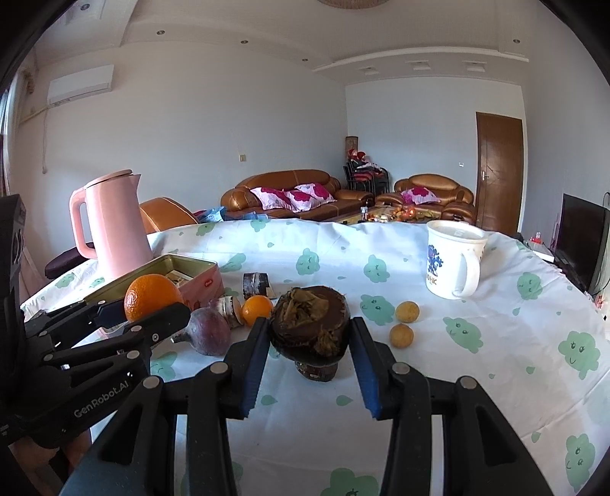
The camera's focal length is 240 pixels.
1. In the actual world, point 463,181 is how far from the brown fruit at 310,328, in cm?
434.6 centimeters
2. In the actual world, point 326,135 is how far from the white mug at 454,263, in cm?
428.2 centimeters
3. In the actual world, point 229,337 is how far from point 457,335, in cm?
25.6 centimeters
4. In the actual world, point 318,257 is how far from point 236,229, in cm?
19.1 centimeters
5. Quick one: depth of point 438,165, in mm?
3402 millimeters
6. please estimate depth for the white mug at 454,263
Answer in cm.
27.0 centimeters
